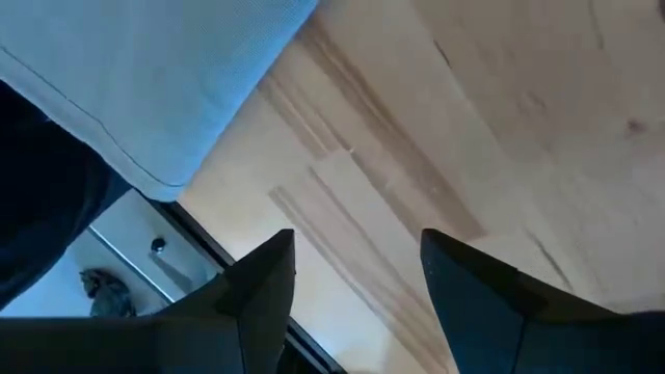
the depth at point (594, 20)?
A: 0.034 meters
B: 0.121 meters
C: 0.079 meters
D: 0.052 meters
C
the depth at point (143, 110)?
A: 0.135 meters
B: 0.224 meters
C: 0.372 meters
D: 0.081 meters
A
the depth at the napkin at (156, 72)?
A: 0.243 meters
B: 0.466 meters
C: 0.066 meters
D: 0.126 meters
D
the depth at point (611, 276)?
A: 0.034 meters
B: 0.114 meters
C: 0.062 meters
D: 0.018 meters
B
the depth at point (306, 256)?
A: 0.160 meters
B: 0.268 meters
A
the depth at point (559, 184)?
A: 0.047 meters
B: 0.223 meters
C: 0.103 meters
C
Could you estimate how far point (633, 82) is from the camera?
A: 0.044 meters
B: 0.299 meters
C: 0.158 meters
D: 0.083 meters
D
Let me know the depth of point (494, 317).
A: 0.110 meters
B: 0.068 meters
B
